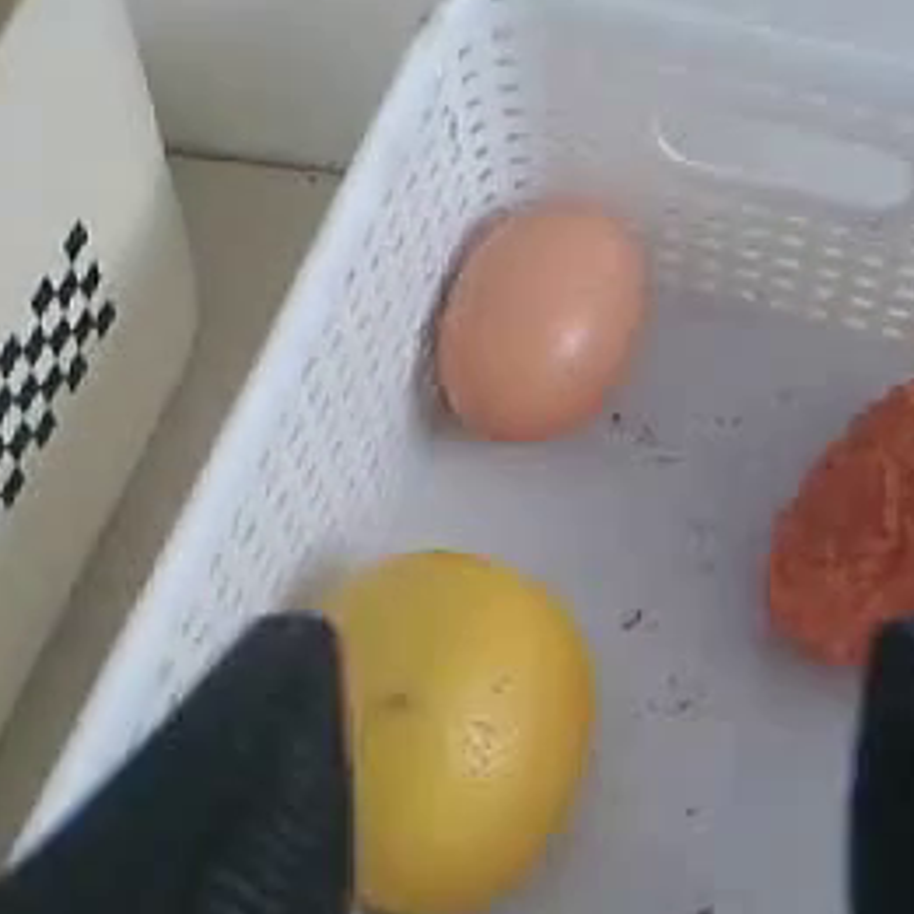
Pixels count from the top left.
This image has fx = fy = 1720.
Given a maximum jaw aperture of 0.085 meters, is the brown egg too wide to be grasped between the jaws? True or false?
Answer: false
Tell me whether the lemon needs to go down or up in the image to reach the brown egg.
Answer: up
